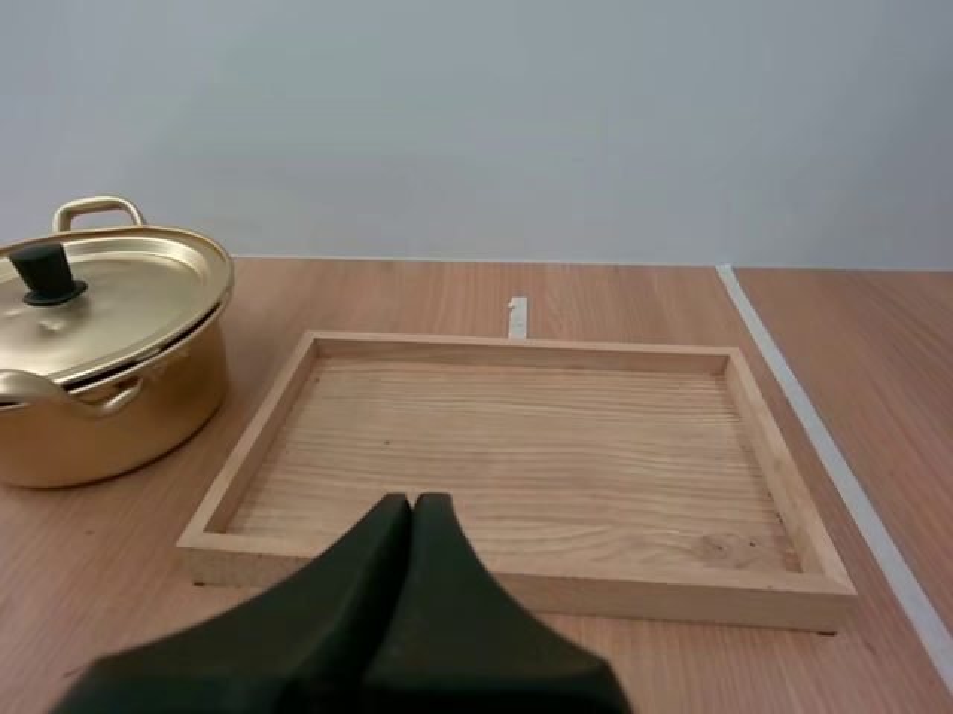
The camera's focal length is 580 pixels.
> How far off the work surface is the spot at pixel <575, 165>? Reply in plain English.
Its height is 3.1 inches.
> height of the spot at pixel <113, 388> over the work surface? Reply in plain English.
Its height is 2.3 inches.
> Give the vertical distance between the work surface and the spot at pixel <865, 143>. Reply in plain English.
It's 3.9 inches up.
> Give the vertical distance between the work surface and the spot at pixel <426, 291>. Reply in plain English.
It's 0.0 inches up.
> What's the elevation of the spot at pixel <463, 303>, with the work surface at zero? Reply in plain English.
Its height is 0.0 inches.
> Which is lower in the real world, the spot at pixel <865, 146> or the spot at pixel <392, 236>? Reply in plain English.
The spot at pixel <392, 236> is lower.
